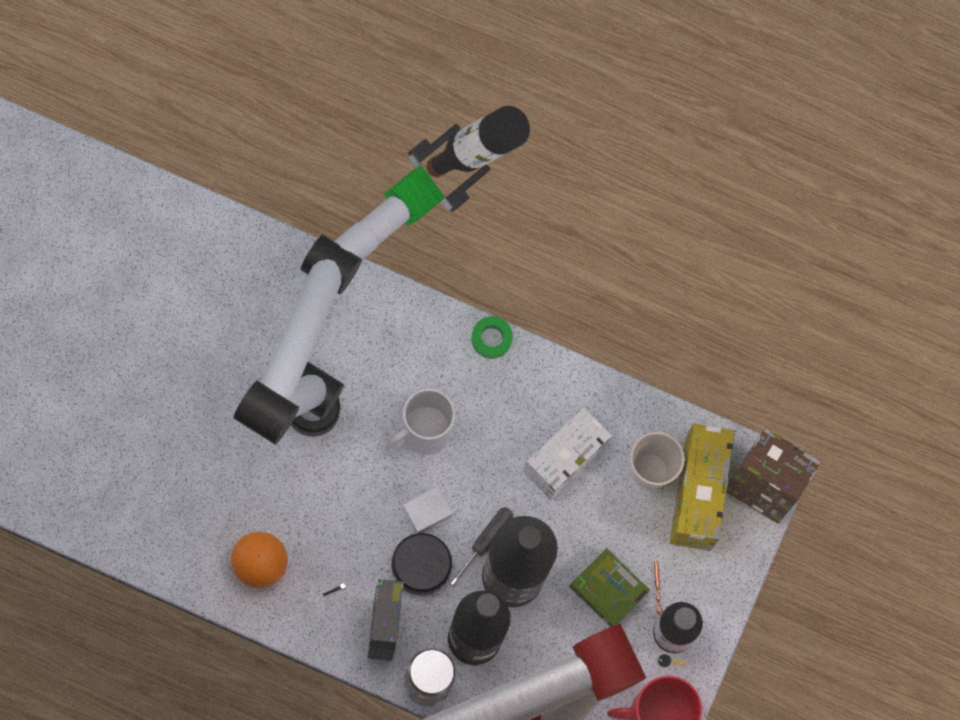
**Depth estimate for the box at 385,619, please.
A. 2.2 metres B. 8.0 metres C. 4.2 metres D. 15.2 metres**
C

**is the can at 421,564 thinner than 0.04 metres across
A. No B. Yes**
A

